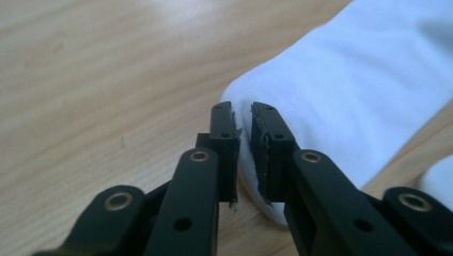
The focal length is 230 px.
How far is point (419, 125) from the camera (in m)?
0.125
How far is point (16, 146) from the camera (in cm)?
12.8
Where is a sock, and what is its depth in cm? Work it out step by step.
Location: (356, 85)
Edges: (307, 33), (391, 158)
Size in pixels = sqrt((391 - 307)^2 + (158 - 33)^2) = 151 px
Real size ≈ 9.1 cm
Depth = focal length * real size / size in pixels = 230 * 9.1 / 151 = 13.9 cm
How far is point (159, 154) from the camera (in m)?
0.124
